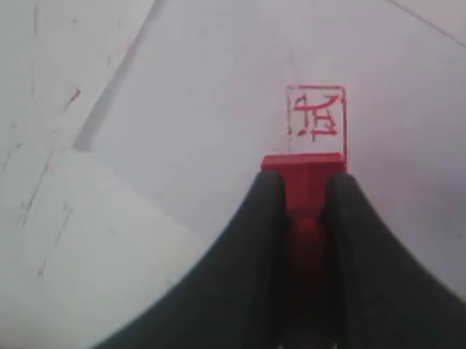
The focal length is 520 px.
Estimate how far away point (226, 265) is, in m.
0.087
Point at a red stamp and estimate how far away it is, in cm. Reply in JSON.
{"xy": [316, 107], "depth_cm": 16.3}
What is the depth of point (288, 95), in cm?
16.6
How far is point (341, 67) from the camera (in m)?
0.160
